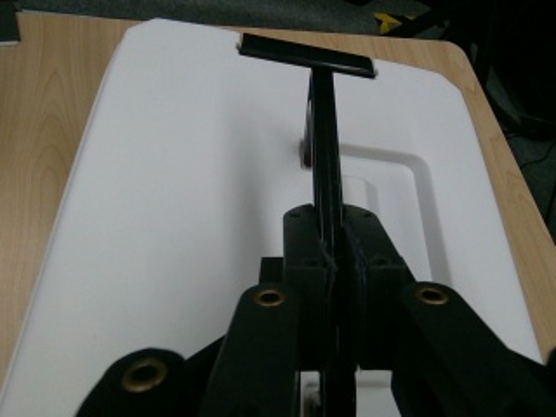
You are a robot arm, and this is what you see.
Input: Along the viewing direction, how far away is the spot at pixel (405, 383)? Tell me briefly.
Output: Approximately 2.7 inches.
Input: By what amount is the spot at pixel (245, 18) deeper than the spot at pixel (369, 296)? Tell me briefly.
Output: My estimate is 51.4 inches.
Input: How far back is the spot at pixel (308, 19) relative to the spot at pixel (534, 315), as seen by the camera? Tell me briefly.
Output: 43.3 inches.
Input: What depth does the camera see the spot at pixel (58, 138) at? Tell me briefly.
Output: It's 12.6 inches away.
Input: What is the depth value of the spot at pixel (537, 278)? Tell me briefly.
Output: Approximately 14.2 inches.
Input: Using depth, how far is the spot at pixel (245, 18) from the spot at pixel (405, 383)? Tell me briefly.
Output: The distance is about 59.3 inches.
